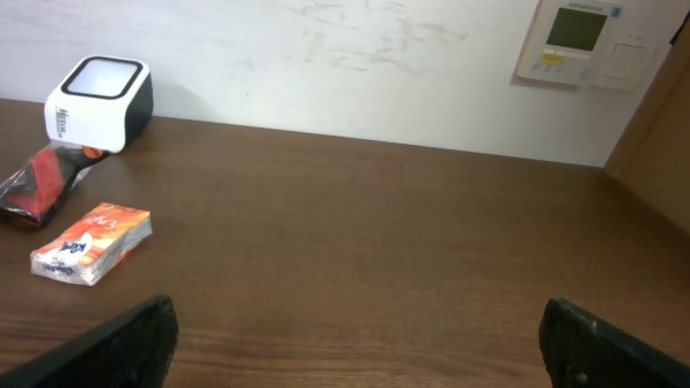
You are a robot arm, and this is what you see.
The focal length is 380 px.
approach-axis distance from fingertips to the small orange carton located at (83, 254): 16.2 centimetres
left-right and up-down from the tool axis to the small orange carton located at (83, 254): left 21.0 centimetres, then down 10.0 centimetres
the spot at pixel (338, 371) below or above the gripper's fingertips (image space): below
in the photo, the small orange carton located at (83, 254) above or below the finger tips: above
